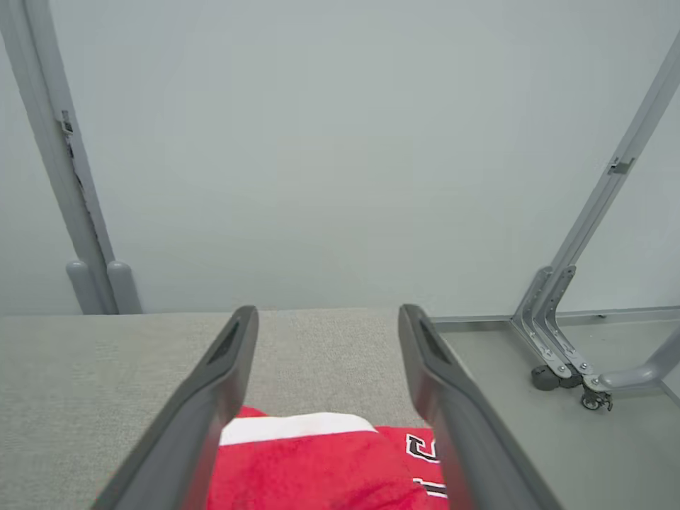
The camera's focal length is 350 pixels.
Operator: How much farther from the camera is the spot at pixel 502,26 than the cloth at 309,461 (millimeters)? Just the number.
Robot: 391
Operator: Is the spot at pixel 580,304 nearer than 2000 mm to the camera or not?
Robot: yes
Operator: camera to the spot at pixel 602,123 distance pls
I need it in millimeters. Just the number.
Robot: 705
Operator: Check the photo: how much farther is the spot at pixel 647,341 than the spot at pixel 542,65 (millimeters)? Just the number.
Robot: 443
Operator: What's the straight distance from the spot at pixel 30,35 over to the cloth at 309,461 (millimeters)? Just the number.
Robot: 637
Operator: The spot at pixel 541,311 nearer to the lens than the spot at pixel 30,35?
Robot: no
